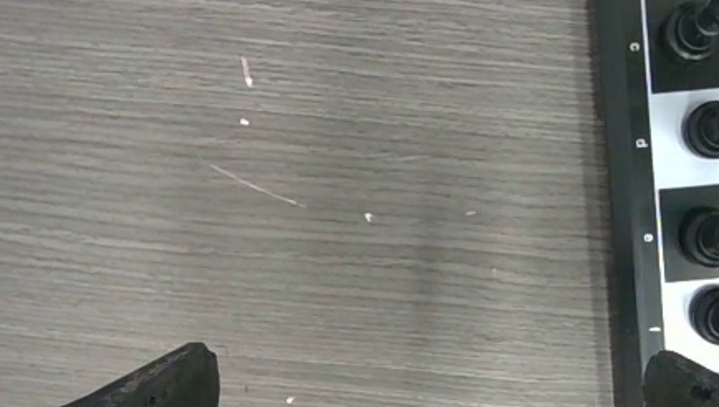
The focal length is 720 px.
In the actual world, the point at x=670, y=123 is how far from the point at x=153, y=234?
18.5 centimeters

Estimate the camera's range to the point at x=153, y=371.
12.6 centimeters

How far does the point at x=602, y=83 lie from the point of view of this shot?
24.2 centimeters

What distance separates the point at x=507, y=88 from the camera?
25.5 centimeters

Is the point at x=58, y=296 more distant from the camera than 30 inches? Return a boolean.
false

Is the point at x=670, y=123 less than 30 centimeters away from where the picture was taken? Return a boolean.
true

